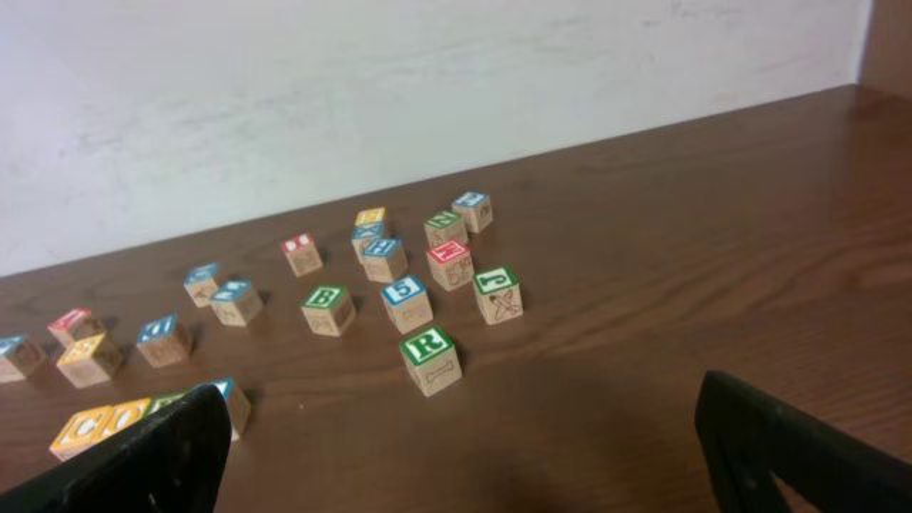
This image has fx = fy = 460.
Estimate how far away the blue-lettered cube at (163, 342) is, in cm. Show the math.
Physical span ≈ 3.7 cm
Edge pixels: (157, 321), (170, 362)
Span in the image = √((170 - 157)² + (362 - 321)²) = 43 px
Distance = focal length × physical span / span in the image = 460 × 3.7 / 43 = 39.6 cm
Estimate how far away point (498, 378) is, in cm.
31.6
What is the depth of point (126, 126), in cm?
55.5
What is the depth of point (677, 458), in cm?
24.4
